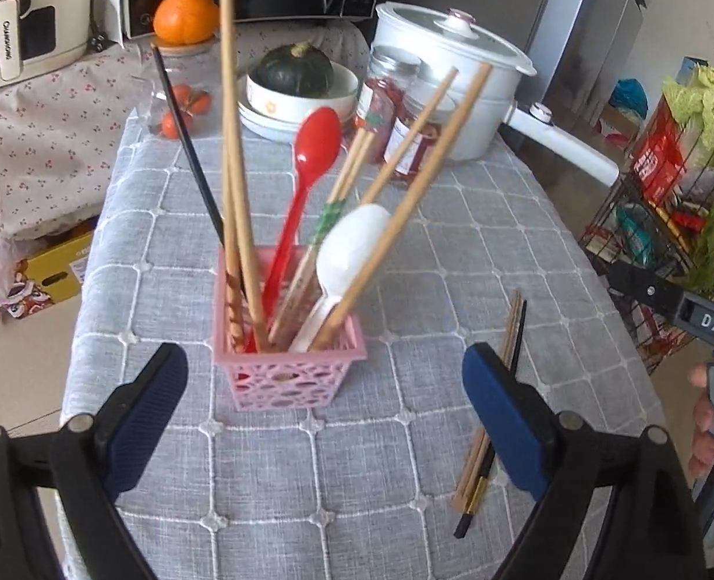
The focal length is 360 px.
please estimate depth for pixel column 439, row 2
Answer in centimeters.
56.6 centimetres
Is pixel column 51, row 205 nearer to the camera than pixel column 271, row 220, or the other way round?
Pixel column 271, row 220
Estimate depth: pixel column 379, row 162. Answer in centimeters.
43.2 centimetres
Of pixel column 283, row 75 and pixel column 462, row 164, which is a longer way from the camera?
Pixel column 462, row 164
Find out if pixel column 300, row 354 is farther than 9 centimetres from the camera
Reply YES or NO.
YES
